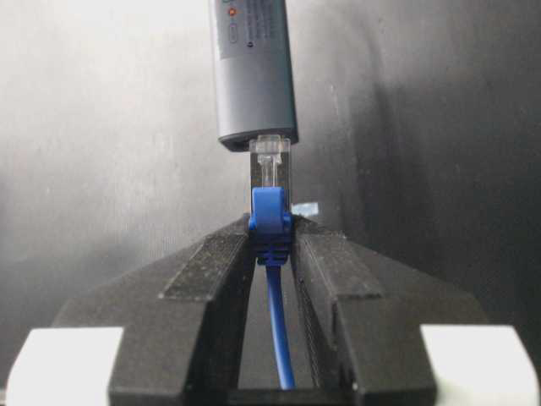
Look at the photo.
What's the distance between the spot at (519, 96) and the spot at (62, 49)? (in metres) Roughly 0.179 metres in a straight line.
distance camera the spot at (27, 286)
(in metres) Maybe 0.200 metres.
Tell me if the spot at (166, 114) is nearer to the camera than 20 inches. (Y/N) Y
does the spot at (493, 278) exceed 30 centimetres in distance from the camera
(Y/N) N
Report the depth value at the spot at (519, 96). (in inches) Somewhere near 7.3 inches.
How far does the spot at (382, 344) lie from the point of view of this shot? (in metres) Close to 0.073 metres.
